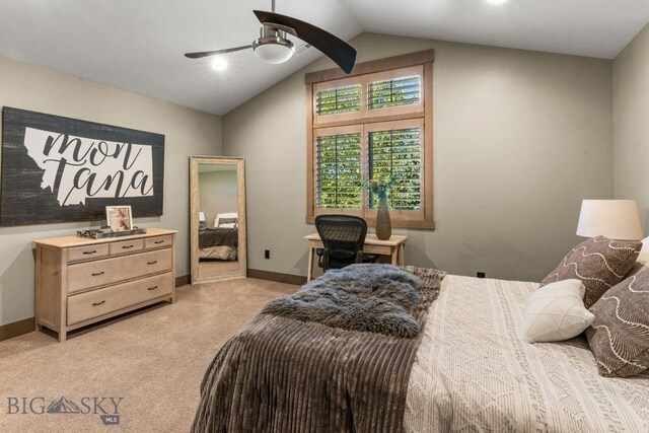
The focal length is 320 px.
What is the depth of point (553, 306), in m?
1.281
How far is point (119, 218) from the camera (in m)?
3.340
